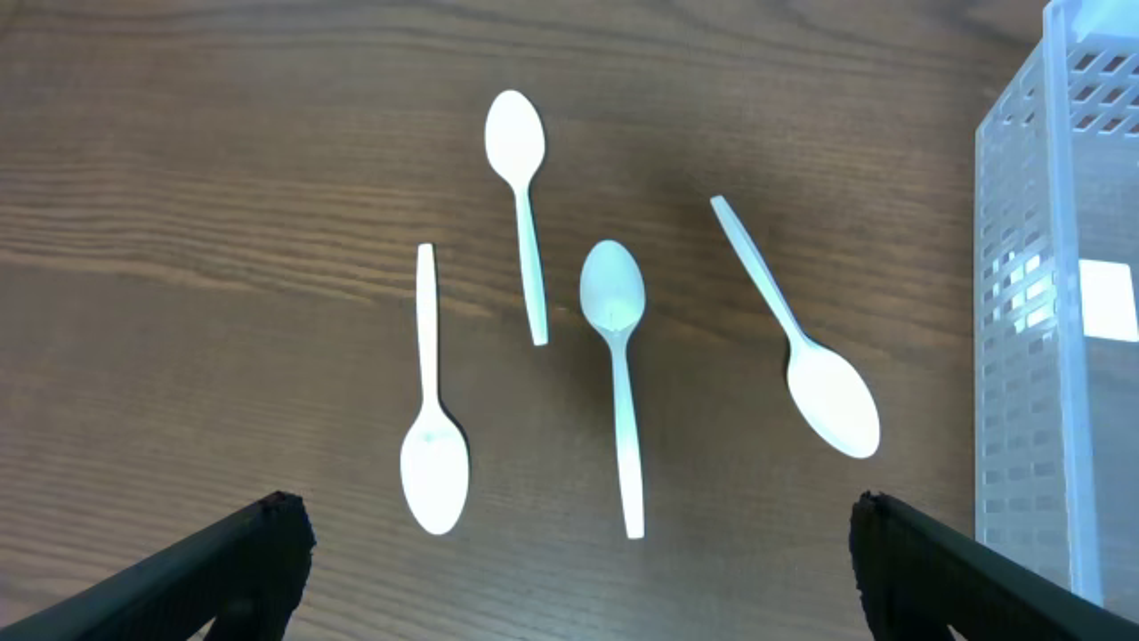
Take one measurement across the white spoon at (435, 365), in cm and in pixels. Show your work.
True span ≈ 15.5 cm
Edges: (435, 266), (435, 533)
Apparent span = 533 - 266 = 267 px
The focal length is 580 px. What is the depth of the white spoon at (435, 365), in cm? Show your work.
Distance from the camera = focal length · true span / apparent span = 580 · 15.5 / 267 = 33.7 cm
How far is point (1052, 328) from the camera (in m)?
0.23
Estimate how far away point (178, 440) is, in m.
0.34
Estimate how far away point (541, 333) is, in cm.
33.5
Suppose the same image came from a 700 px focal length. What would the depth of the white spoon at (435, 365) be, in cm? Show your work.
Distance from the camera = focal length · true span / apparent span = 700 · 15.5 / 267 = 40.6 cm
